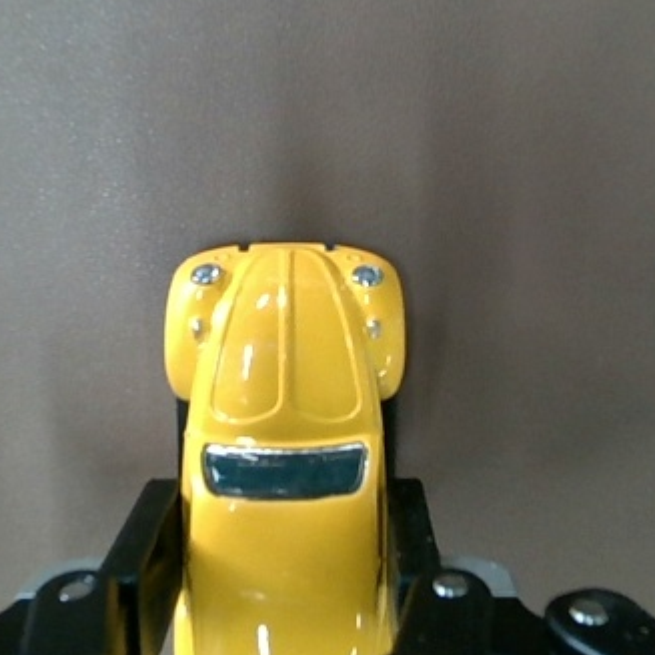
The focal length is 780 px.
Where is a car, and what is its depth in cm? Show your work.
Location: (281, 329)
Opposite edges: (181, 470), (387, 470)
Apparent size = 387 - 181 = 206 px
Real size ≈ 3.8 cm
Distance from the camera = focal length * real size / apparent size = 780 * 3.8 / 206 = 14.4 cm
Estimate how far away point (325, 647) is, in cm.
13.8
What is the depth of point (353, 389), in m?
0.14
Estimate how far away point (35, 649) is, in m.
0.10
